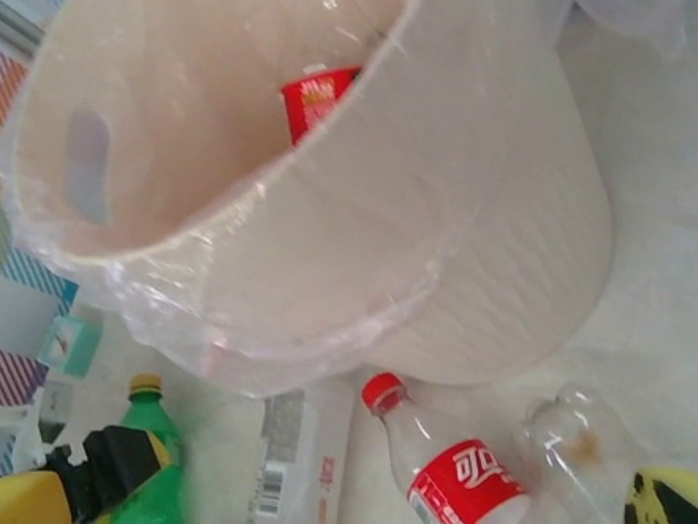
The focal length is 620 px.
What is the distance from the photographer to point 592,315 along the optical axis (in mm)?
424

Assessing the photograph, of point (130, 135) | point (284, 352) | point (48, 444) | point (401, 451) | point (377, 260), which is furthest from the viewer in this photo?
point (48, 444)

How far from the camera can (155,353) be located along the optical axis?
2.150 feet

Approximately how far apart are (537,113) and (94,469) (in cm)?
40.6

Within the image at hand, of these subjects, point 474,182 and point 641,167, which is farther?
point 641,167

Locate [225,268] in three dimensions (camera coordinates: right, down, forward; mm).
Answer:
(-42, 2, 213)

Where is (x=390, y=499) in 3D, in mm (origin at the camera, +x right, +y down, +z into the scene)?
(30, 173, 451)

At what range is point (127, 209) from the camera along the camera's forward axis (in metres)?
0.341

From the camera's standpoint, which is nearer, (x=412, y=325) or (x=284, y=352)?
(x=284, y=352)

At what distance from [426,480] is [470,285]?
14.4 cm

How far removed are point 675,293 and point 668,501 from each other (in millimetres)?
358

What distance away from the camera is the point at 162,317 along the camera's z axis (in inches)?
9.08

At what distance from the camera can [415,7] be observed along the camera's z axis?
0.619ft

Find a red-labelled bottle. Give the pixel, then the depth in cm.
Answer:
(461,488), 36.5 cm

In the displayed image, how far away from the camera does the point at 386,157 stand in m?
0.204

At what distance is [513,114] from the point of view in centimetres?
24.8

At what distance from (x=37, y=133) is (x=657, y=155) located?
0.398 m

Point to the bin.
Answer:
(500, 203)

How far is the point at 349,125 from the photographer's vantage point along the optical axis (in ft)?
0.631
